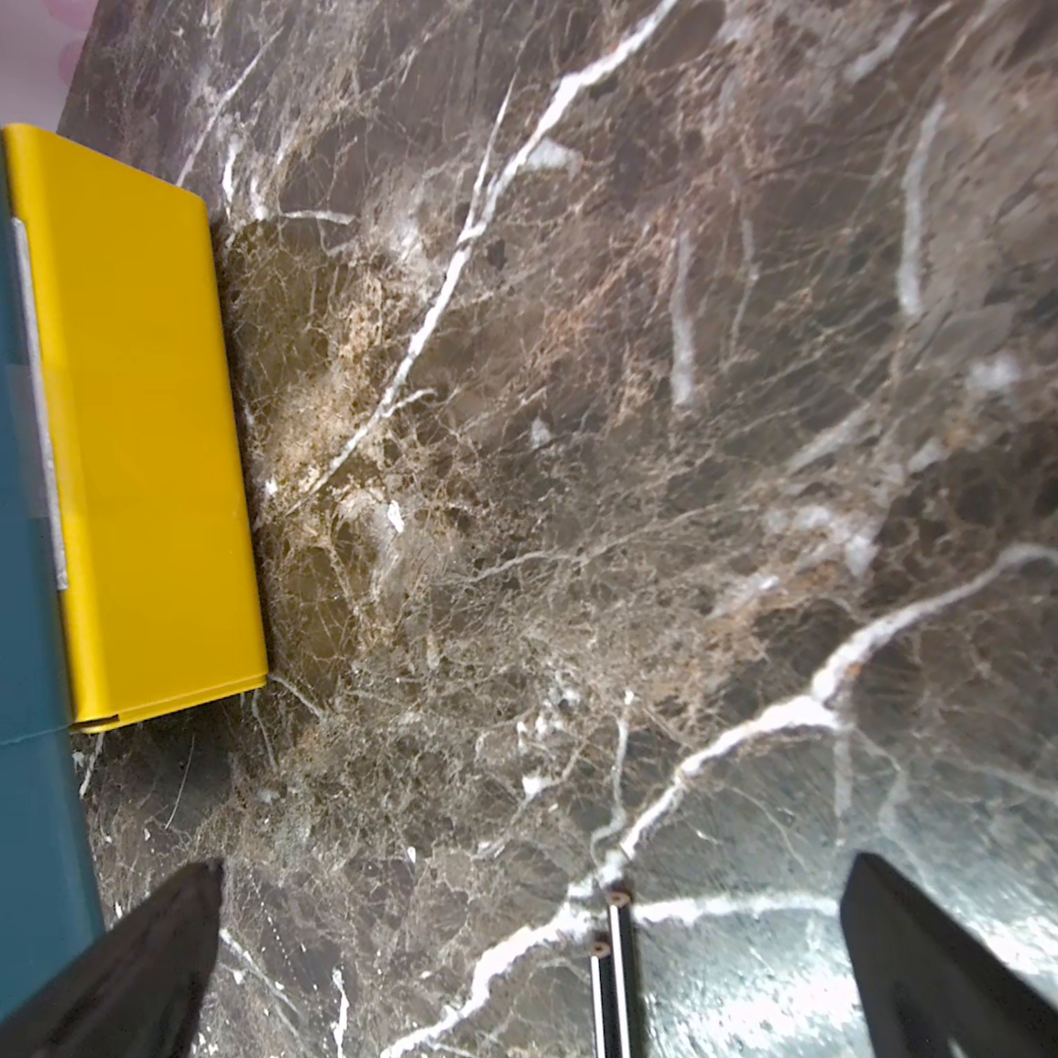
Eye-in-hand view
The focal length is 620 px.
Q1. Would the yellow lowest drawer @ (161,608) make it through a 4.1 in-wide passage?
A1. Yes.

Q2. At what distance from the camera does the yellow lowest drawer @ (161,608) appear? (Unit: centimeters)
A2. 22.9 cm.

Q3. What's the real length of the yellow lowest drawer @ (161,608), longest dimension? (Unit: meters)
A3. 0.204 m.

